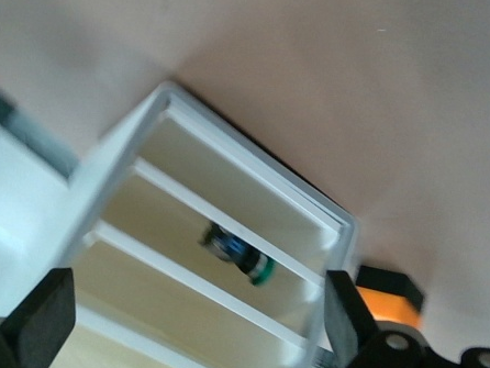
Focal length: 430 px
> What is the current distance between the fingertips and the white strip at (109,234) (cm)? A rough figure will do.
22
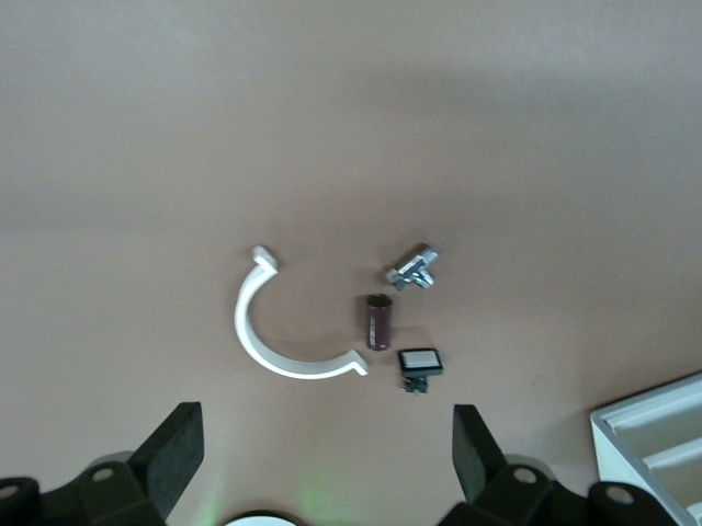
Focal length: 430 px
> What is the current distance between the fingertips and the white curved clamp at (264,271) (cm)? A rough figure will do.
30
